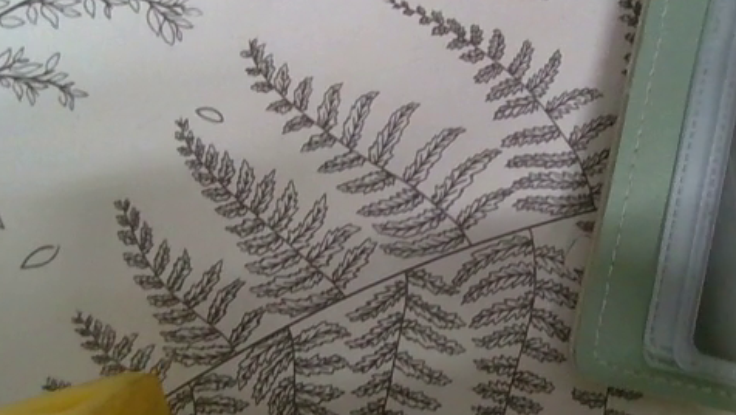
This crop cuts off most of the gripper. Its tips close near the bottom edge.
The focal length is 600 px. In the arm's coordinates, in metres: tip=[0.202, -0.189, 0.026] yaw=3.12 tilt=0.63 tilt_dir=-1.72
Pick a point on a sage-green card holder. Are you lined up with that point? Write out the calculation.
Sage-green card holder: at (729, 274)
Spot straight below the gripper: (457, 381)
Gap right in the image ≈ 0.047 m
Gap up in the image ≈ 0.017 m
Image right, in the arm's axes = (cos(yaw), sin(yaw)) = (cos(3.12), sin(3.12)) = (-1.000, 0.022)
Image up, in the arm's axes = (-sin(yaw), cos(yaw)) = (-0.022, -1.000)
Move = gap right × image right + gap up × image up = 0.047 × (-1.000, 0.022) + 0.017 × (-0.022, -1.000) = (-0.047, -0.016) m
Goal = tip + move = (0.202, -0.189) + (-0.047, -0.016) = (0.155, -0.205) m
Distance to move = √((-0.047)² + (-0.016)²) = 0.050 m
Lined up (within 0.02 m)? 0.050 ≥ 0.02, so no
